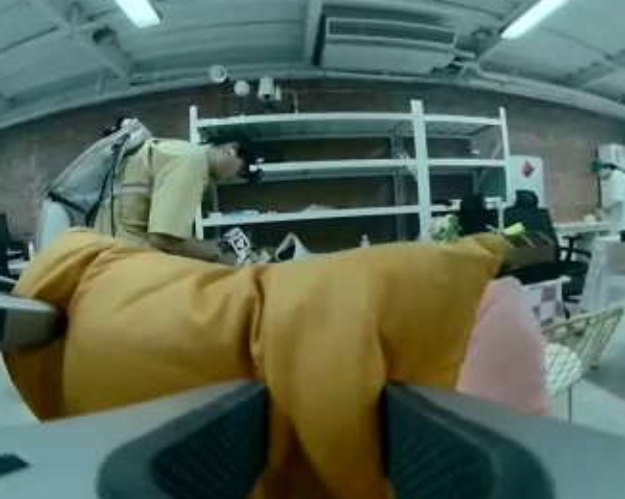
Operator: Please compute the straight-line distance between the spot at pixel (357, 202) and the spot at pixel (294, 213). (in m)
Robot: 0.802m
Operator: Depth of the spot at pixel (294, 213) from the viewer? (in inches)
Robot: 89.7in
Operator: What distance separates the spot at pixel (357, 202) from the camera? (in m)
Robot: 2.792m
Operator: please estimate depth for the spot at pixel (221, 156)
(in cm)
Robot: 110.4cm
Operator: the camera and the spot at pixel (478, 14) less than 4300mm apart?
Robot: yes
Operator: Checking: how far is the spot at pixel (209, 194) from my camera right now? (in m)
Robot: 2.565m
